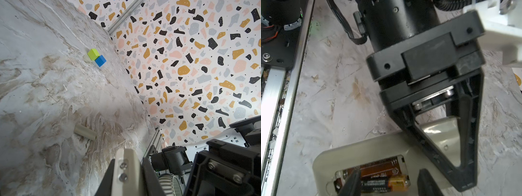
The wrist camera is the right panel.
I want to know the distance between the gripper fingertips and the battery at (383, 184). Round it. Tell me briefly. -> My estimate: 4 centimeters.
